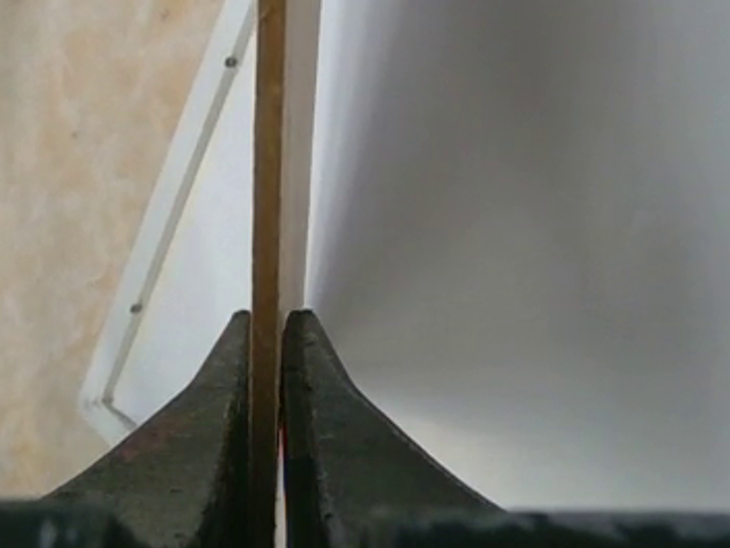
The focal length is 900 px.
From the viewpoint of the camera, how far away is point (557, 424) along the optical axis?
36.8 cm

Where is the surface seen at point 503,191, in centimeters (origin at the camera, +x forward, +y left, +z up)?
(37.8, -5.7, 3.5)

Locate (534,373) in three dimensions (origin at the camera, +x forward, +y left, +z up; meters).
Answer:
(0.373, -0.068, -0.039)

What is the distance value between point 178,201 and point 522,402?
212 millimetres

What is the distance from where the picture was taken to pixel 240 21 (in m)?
0.46

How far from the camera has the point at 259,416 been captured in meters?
0.10

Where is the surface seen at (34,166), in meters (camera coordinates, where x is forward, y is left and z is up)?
(0.560, 0.214, 0.069)

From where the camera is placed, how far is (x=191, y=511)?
0.07 metres

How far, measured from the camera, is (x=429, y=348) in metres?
0.40

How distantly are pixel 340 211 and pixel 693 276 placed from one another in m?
0.16

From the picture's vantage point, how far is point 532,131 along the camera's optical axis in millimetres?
369

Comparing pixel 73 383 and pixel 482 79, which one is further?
pixel 73 383

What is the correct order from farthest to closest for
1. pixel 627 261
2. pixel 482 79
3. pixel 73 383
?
pixel 73 383 → pixel 482 79 → pixel 627 261

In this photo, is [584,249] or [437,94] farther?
[437,94]

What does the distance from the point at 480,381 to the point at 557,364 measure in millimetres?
35

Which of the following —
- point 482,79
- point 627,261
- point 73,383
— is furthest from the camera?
point 73,383

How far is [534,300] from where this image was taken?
37.2 cm

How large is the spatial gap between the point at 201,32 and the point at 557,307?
0.803 ft

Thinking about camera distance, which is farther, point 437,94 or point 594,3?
point 437,94

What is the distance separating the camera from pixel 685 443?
34.1cm

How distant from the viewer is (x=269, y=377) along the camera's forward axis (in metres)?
0.11

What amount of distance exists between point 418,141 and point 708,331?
0.14m
